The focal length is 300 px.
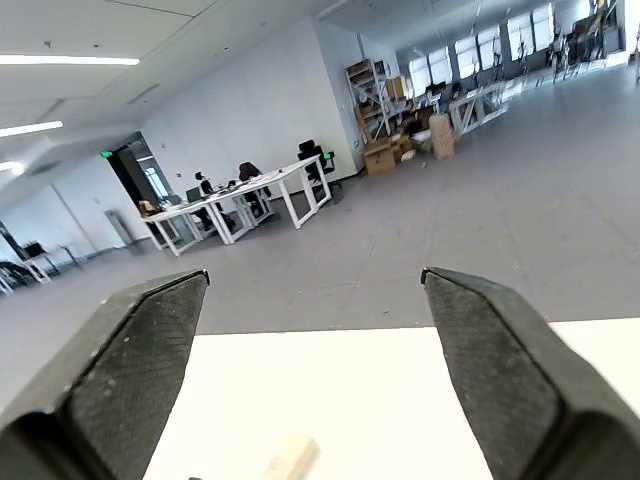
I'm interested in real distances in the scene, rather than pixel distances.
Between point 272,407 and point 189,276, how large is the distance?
0.38 meters

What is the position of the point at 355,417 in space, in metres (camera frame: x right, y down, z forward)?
(0.044, 0.187, 0.357)

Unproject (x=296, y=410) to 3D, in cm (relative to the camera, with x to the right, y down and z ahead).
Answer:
(-2.8, 19.8, 39.6)

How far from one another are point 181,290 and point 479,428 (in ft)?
0.28

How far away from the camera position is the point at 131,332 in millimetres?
64

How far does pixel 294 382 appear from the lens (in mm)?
442

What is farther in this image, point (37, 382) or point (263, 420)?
point (263, 420)

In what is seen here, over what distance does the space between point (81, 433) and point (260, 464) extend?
361 mm

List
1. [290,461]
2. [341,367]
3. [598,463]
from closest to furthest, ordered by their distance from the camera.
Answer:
[598,463] < [290,461] < [341,367]

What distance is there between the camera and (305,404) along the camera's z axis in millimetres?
399

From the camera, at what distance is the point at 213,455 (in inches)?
14.86

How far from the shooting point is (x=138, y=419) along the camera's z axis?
0.07m

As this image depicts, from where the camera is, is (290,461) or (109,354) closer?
(109,354)

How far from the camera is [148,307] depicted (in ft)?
0.23

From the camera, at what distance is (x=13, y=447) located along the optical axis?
1.74 inches

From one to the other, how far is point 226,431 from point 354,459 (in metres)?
0.18

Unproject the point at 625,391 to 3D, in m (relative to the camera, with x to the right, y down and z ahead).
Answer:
(0.287, 0.124, 0.277)

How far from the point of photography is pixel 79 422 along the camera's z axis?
0.05m

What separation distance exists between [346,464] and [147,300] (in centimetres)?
32.3

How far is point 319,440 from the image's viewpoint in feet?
1.14

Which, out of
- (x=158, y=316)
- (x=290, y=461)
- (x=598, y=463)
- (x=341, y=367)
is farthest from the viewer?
(x=341, y=367)
